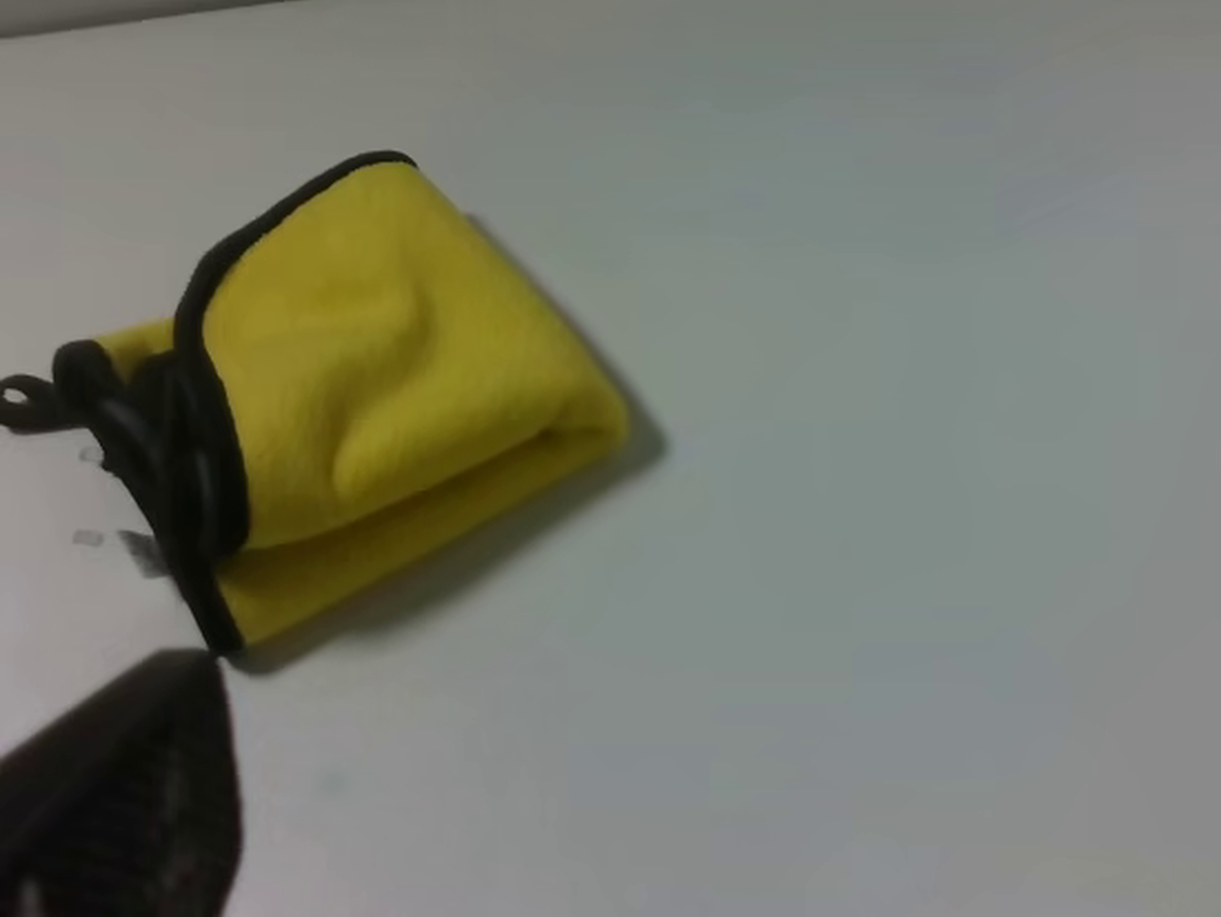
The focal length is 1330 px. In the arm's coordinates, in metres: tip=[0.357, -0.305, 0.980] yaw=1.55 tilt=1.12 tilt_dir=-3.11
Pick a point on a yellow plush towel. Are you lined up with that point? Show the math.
Yellow plush towel: at (365, 416)
Where the gripper would land, going straight down: below the picture
Gap right in the picture: about -0.128 m
Gap up in the picture: about 0.206 m
Picture right, in the arm's axes = (cos(yaw), sin(yaw)) = (cos(1.55), sin(1.55)) = (0.021, 1.000)
Picture up, in the arm's axes = (-sin(yaw), cos(yaw)) = (-1.000, 0.021)
Move = gap right * picture right + gap up * picture up = -0.128 * (0.021, 1.000) + 0.206 * (-1.000, 0.021) = (-0.209, -0.124) m
Target = tip + move = (0.357, -0.305) + (-0.209, -0.124) = (0.148, -0.429) m
Distance to move = sqrt((-0.209)^2 + (-0.124)^2) = 0.243 m
Lined up (within 0.02 m)? 0.243 >= 0.02, so no
